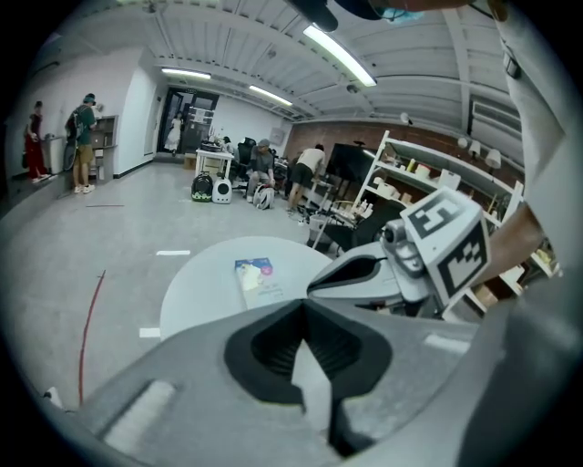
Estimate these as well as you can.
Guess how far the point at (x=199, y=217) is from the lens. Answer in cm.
approx. 153.2 centimetres
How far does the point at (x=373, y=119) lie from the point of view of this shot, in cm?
approx. 224.8 centimetres
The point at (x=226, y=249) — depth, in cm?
approx. 35.2 centimetres
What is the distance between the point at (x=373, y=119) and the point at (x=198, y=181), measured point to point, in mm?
approx. 3643 millimetres
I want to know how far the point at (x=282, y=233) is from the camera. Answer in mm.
approx. 1907 millimetres
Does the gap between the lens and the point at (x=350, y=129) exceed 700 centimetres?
no
